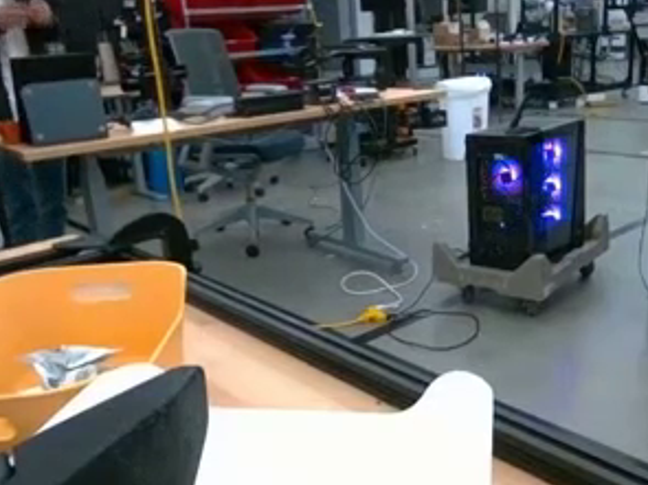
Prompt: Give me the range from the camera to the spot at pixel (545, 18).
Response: 4.72 m.

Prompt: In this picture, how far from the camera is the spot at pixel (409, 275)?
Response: 3.11 m.

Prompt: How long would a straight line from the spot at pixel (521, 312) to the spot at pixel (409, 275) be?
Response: 0.62 m.

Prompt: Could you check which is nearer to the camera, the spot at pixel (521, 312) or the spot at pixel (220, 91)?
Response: The spot at pixel (521, 312).

